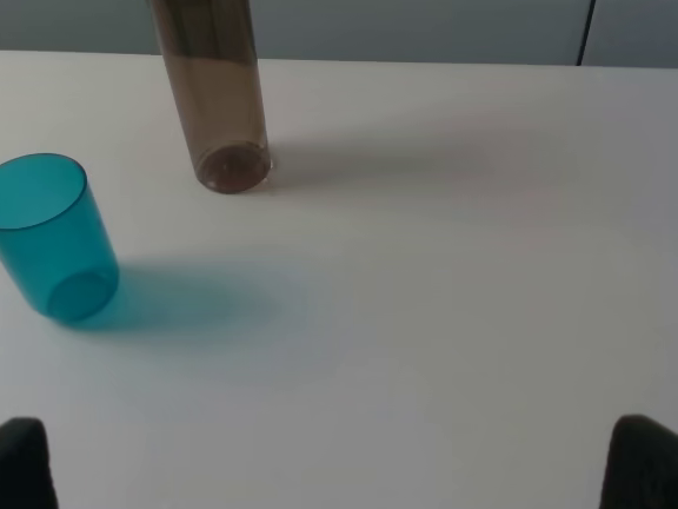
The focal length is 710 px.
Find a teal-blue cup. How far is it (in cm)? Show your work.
Location: (33, 206)
Edges: (4, 266), (95, 207)
Size in pixels = sqrt((95 - 4)**2 + (266 - 207)**2) = 108 px
Physical size ~ 6.2 cm
Depth = focal length * physical size / size in pixels = 710 * 6.2 / 108 = 40.8 cm
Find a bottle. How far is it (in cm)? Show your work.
Location: (200, 6)
Edges: (171, 84), (258, 72)
Size in pixels = sqrt((258 - 171)**2 + (84 - 72)**2) = 88 px
Physical size ~ 5.8 cm
Depth = focal length * physical size / size in pixels = 710 * 5.8 / 88 = 46.8 cm
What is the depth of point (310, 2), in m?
0.75
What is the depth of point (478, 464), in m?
0.38
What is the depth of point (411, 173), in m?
0.54
